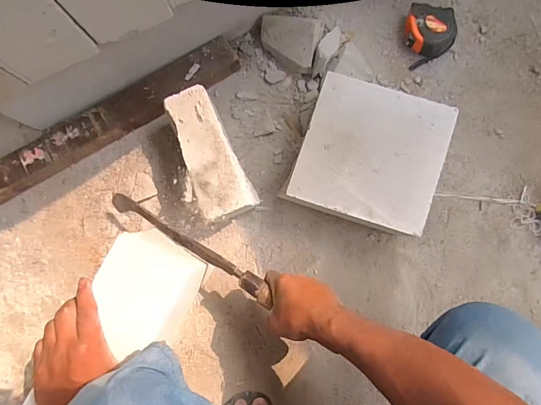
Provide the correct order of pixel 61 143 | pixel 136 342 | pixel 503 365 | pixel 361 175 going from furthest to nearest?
pixel 61 143 > pixel 361 175 > pixel 136 342 > pixel 503 365

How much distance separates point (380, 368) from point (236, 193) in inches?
11.71

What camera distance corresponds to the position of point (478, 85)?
64.4 cm

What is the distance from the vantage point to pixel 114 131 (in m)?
0.621

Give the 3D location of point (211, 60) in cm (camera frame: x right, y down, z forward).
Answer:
(-9.9, -23.8, 61.7)

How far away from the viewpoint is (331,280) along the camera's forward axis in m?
0.632

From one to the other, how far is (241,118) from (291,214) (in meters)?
0.190

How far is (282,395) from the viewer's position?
62.4 cm

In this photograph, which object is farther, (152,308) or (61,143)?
(61,143)

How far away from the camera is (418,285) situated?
62.8 cm

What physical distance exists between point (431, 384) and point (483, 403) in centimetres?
4.2

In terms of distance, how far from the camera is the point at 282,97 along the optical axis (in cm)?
65.3

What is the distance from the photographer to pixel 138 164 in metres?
0.651

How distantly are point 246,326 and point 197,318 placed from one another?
0.277ft

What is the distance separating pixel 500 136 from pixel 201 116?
0.503m

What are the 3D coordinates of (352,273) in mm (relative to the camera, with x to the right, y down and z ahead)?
(138, 120, 630)

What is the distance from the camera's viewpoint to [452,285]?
629 millimetres

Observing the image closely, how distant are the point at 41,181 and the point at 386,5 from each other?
2.243 ft

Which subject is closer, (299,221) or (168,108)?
(168,108)

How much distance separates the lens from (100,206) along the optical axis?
2.133 feet

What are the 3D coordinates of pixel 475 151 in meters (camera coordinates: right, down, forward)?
(0.351, -0.088, 0.638)

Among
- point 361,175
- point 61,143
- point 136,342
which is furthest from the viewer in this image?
point 61,143
